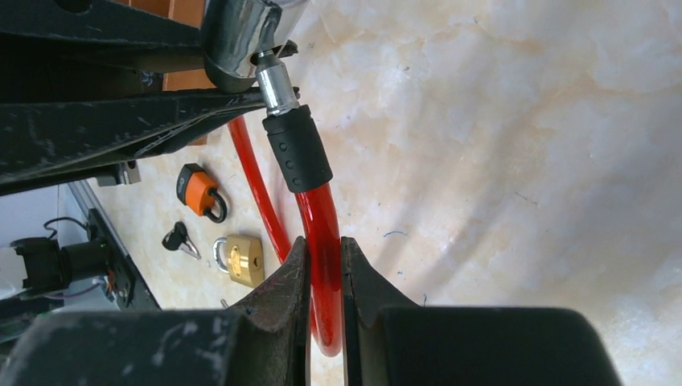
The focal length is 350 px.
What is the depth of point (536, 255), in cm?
18.5
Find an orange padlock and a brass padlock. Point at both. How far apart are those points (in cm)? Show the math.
Orange padlock: at (197, 186), depth ≈ 36.4 cm
Brass padlock: at (242, 249), depth ≈ 33.2 cm
Offset in the image plane ≈ 8.3 cm
Depth offset = 36.4 - 33.2 = 3.2 cm
Distance = √(offset in the image plane² + depth offset²) = √(8.3² + 3.2²) = 8.9 cm
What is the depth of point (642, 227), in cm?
15.6
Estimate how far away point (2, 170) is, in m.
0.094
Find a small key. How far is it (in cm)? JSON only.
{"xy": [176, 241], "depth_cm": 42.3}
